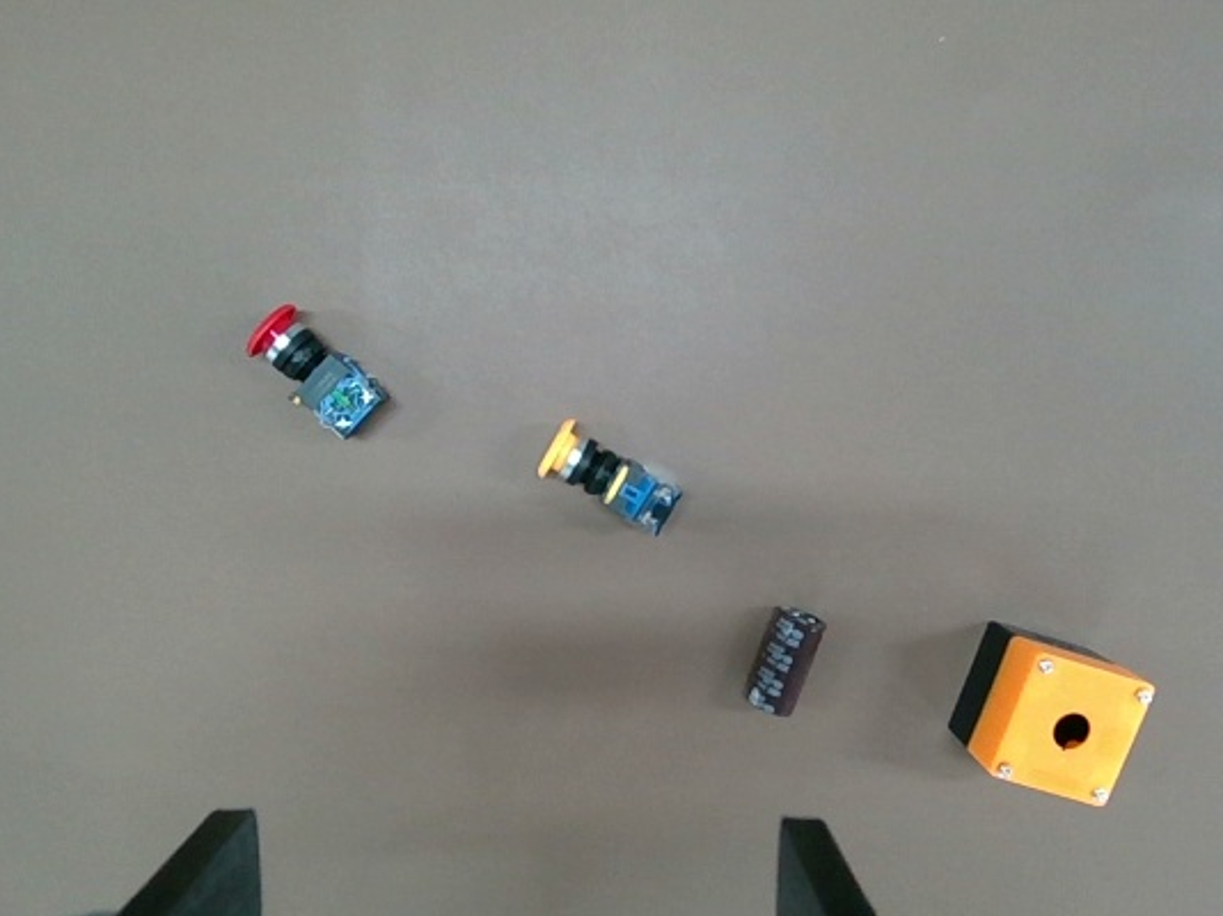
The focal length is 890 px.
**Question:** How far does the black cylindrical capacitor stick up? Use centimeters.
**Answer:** 2.8 centimeters

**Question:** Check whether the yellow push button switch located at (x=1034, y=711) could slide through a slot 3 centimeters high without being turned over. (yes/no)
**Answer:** no

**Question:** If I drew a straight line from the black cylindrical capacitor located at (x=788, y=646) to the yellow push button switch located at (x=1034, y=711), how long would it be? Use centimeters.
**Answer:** 13.8 centimeters

